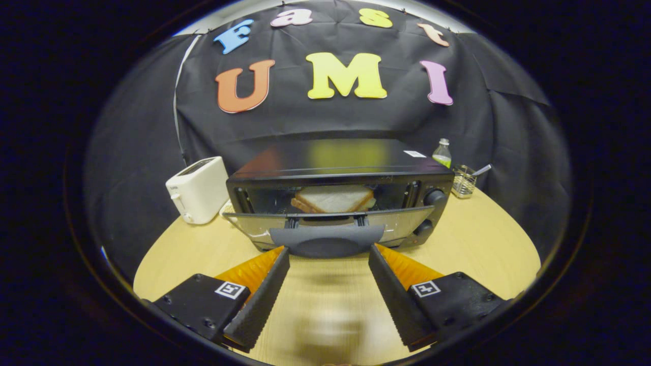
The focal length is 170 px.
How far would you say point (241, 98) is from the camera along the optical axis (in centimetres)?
55.5

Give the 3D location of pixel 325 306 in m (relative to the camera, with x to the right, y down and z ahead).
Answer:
(-0.007, 0.197, 0.185)

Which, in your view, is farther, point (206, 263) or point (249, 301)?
point (206, 263)

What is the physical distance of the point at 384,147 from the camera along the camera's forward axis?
29.7 centimetres

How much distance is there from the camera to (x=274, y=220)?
14.2 cm

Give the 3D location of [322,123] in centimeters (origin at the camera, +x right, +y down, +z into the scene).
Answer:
(-3.2, -31.0, 62.7)

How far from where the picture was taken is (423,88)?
53.4 centimetres

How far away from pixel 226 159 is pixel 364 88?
2.337 ft

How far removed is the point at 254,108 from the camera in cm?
58.2

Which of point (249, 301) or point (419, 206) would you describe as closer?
point (249, 301)

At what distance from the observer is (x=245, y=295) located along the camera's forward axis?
63 mm

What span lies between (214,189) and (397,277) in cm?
49.3

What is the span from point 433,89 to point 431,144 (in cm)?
32.0

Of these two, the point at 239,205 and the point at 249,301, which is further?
the point at 239,205

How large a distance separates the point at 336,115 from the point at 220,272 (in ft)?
2.295

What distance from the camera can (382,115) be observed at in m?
0.610

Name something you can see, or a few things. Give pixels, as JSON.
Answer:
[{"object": "toaster oven", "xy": [340, 196]}]

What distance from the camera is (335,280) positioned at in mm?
234
